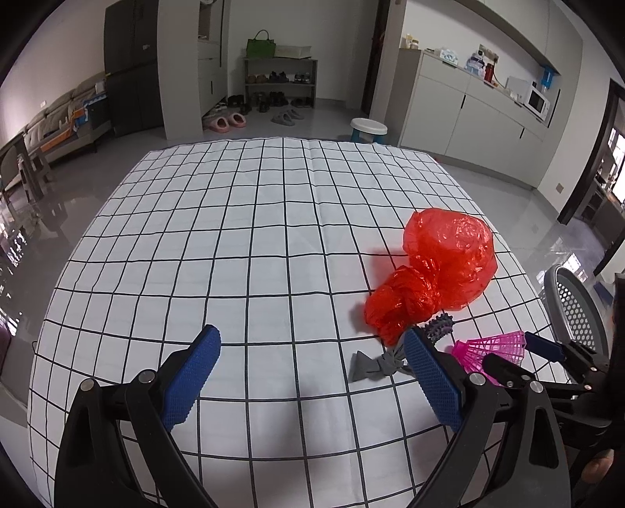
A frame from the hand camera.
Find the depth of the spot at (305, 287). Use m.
About 0.225 m from the camera.
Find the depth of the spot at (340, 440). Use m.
About 0.137 m from the camera.
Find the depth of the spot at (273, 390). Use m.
About 0.160 m from the camera.
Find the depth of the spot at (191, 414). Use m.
About 0.137 m from the camera.
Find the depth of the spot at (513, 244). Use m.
About 1.061 m from the camera.
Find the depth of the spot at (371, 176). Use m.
About 0.383 m from the camera.
